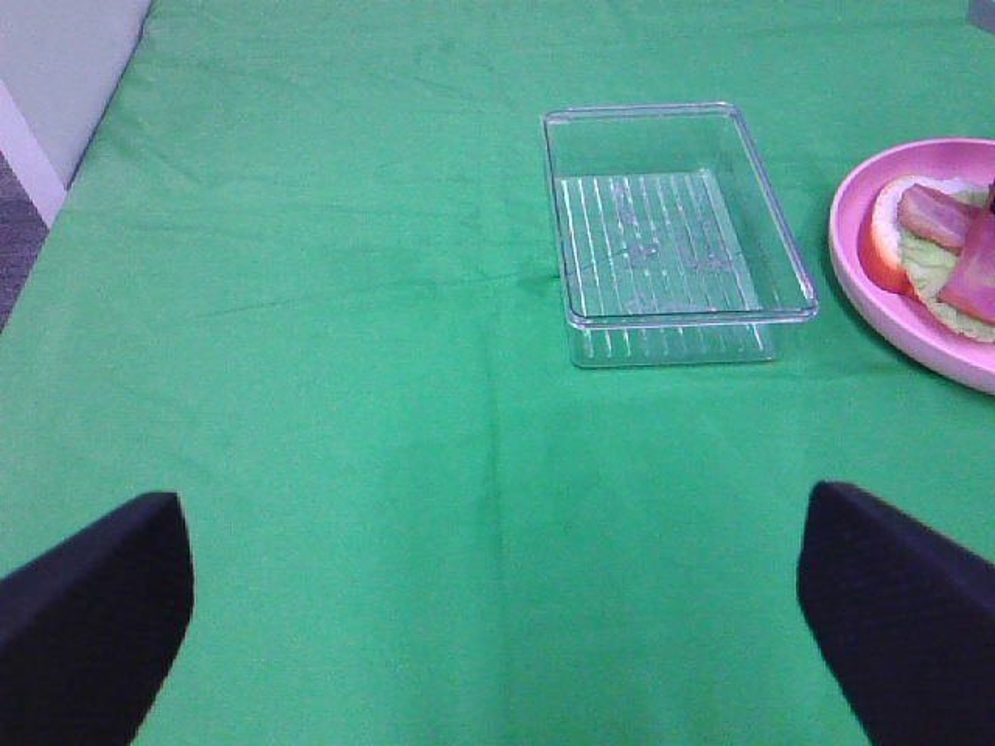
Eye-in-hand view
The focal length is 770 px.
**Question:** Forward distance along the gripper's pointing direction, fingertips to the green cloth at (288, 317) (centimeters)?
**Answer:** About 34.6 centimeters.

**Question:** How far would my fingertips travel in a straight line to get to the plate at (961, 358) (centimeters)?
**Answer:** About 38.6 centimeters.

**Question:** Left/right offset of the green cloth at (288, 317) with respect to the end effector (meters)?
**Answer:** 0.122 meters to the left.

